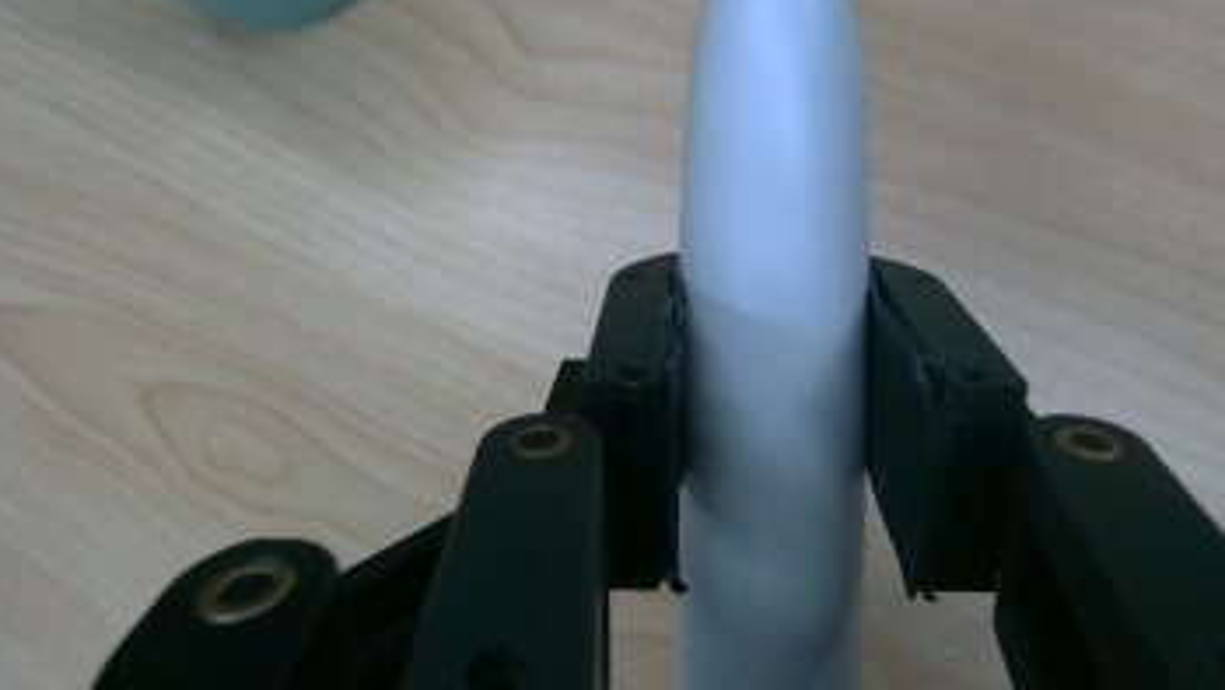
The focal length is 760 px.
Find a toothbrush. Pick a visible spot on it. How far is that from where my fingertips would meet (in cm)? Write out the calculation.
Where the fingertips would meet: at (765, 327), depth: about 11.2 cm
Toothbrush: at (775, 110), depth: about 9.2 cm
Ahead = object depth - fingertip depth = 9.2 - 11.2 = -2.0 cm
Right of the fingertips: about 0.0 cm
Down from the fingertips: about -2.8 cm
Total distance = sqrt(ahead^2 + right^2 + down^2) = sqrt((-2.0)^2 + 0.0^2 + (-2.8)^2) = 3.4 cm
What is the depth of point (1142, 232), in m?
0.171
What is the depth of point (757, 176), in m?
0.092
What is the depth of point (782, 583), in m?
0.092
